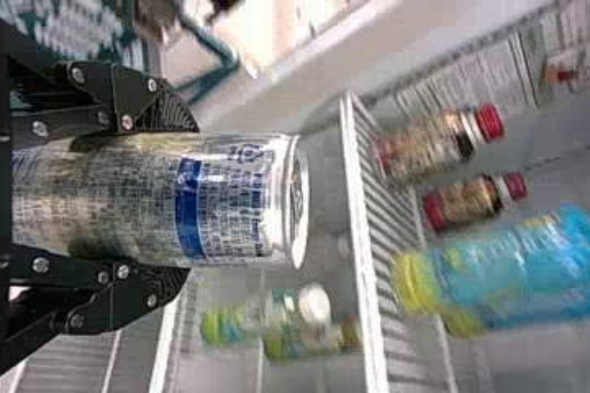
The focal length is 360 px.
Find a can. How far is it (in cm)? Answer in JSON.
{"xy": [167, 200], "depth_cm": 12.0}
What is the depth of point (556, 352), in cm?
46.5
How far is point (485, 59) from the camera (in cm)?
39.4
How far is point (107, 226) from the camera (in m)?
0.124
